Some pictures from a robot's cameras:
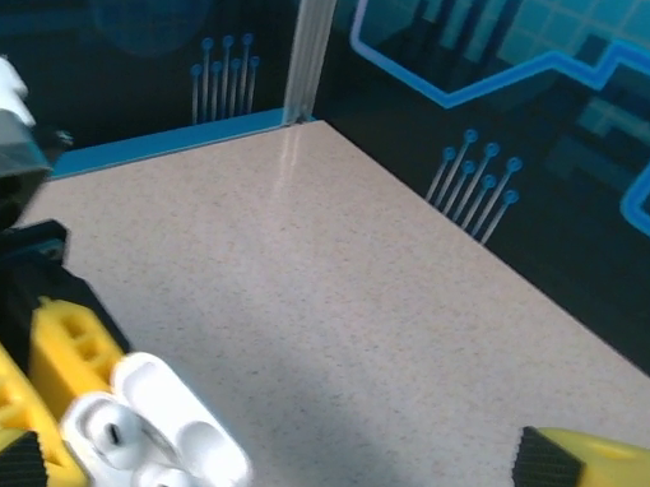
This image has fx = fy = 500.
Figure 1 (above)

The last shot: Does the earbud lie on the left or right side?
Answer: left
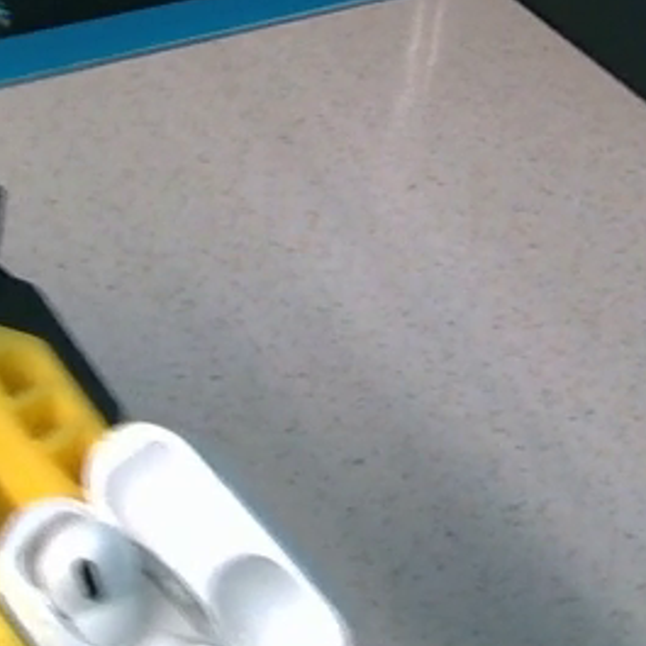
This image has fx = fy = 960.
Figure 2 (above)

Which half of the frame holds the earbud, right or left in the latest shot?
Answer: left
